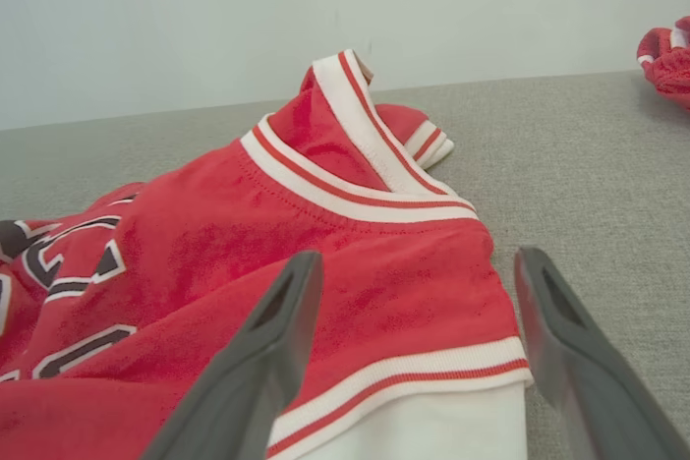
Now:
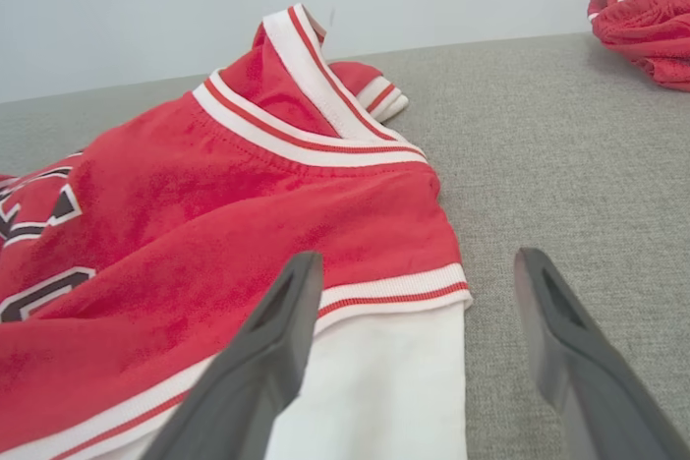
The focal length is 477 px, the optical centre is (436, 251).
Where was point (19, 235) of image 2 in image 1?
[61, 291]
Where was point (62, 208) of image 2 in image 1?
[106, 265]
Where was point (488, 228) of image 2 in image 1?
hidden
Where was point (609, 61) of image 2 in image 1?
[663, 107]
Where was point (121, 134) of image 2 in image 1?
[169, 184]
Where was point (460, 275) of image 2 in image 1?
[519, 350]
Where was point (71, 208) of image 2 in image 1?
[115, 265]
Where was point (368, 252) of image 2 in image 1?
[419, 319]
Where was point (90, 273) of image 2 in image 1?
[132, 331]
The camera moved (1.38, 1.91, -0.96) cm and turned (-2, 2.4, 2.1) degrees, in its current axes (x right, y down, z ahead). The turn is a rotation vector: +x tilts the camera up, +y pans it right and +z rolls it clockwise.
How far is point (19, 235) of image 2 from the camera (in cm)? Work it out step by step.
Match in image 1: (61, 291)
Lens distortion: too large to triangulate
Depth ≈ 17.2 cm
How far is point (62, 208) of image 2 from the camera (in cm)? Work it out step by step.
Match in image 1: (106, 265)
Lens distortion: too large to triangulate
Depth ≈ 17.3 cm
